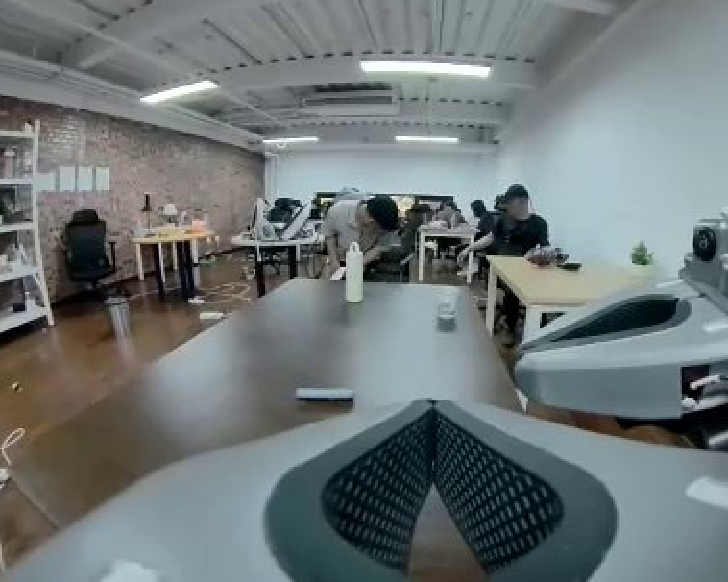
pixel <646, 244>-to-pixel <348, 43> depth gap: 1.44 m.
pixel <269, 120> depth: 5.29 m.
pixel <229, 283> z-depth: 4.12 m.
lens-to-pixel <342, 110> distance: 4.25 m.
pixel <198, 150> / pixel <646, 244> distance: 6.57 m.
